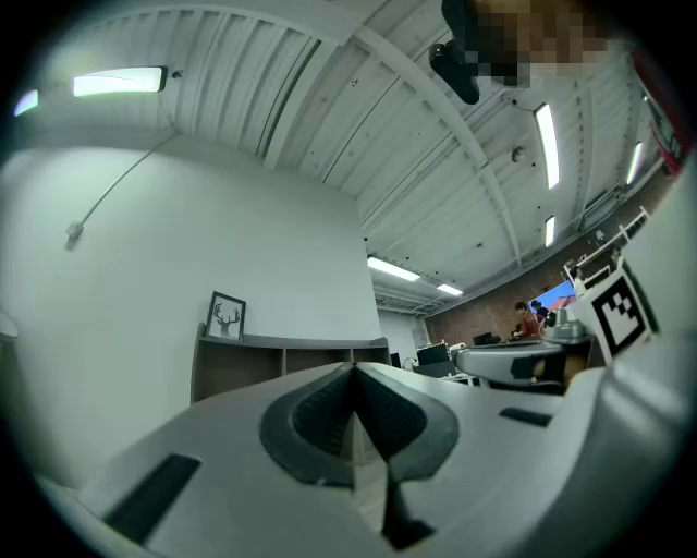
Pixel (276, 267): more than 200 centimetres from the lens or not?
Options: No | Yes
No
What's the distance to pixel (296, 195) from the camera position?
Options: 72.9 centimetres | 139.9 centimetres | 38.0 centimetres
139.9 centimetres
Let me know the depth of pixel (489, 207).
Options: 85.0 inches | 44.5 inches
85.0 inches
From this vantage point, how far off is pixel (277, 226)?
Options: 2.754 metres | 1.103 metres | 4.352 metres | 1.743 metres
1.103 metres
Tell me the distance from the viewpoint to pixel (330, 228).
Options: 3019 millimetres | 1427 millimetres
1427 millimetres
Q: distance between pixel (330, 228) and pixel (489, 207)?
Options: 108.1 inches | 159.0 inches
108.1 inches
